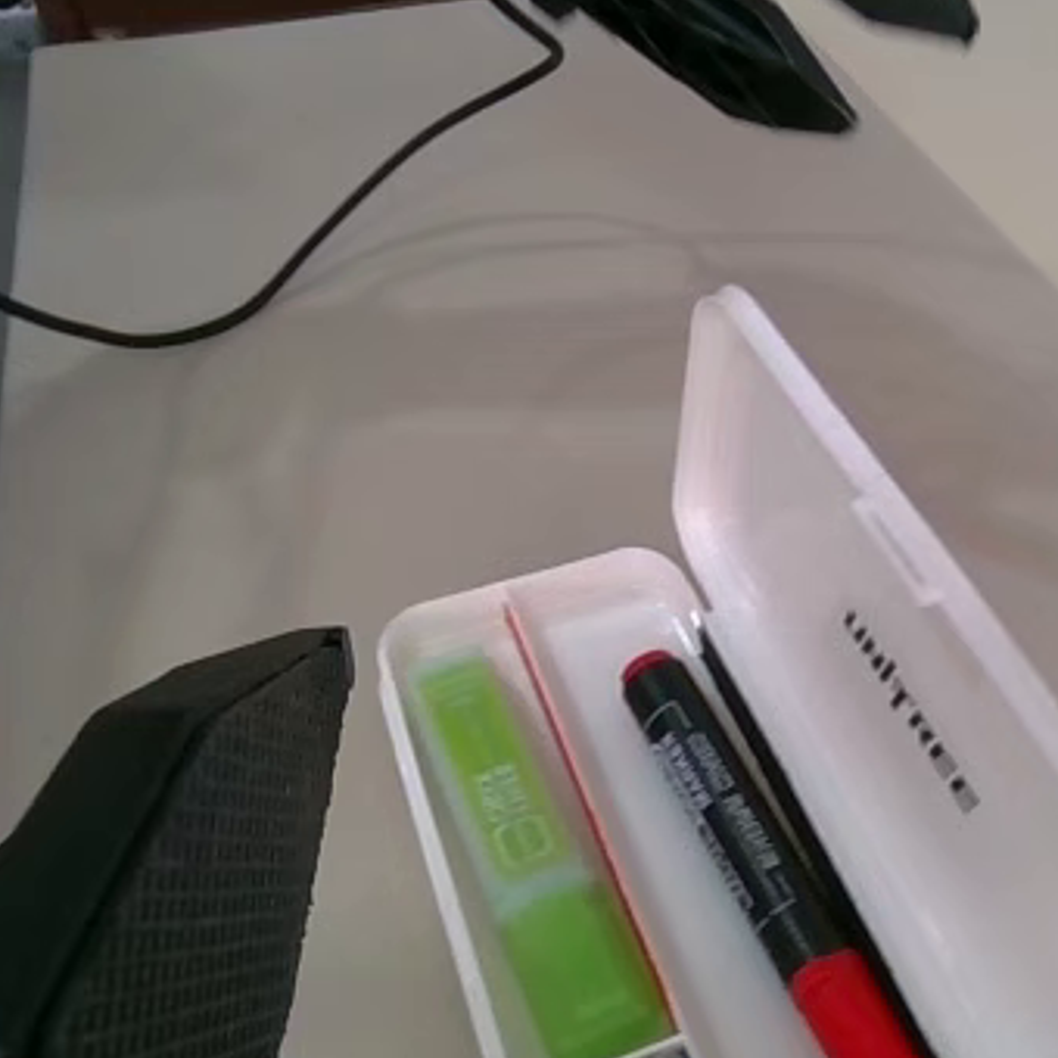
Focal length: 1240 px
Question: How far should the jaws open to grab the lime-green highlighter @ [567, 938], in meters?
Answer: 0.025 meters.

